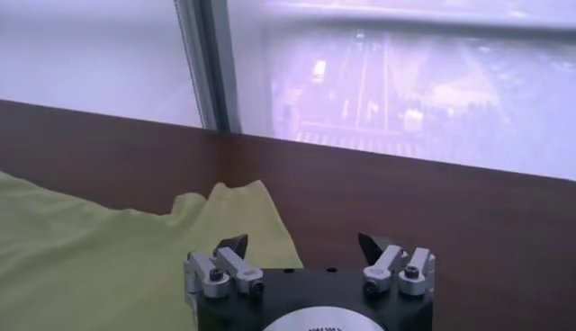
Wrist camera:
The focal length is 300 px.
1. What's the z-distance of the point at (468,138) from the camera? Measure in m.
0.646 m.
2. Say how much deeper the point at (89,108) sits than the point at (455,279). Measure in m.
0.463 m.
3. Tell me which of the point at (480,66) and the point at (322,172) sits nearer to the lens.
The point at (322,172).
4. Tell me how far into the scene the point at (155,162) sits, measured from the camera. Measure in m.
0.512 m.
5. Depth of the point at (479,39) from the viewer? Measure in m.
0.537 m.
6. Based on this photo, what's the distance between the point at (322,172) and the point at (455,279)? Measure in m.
0.234 m.
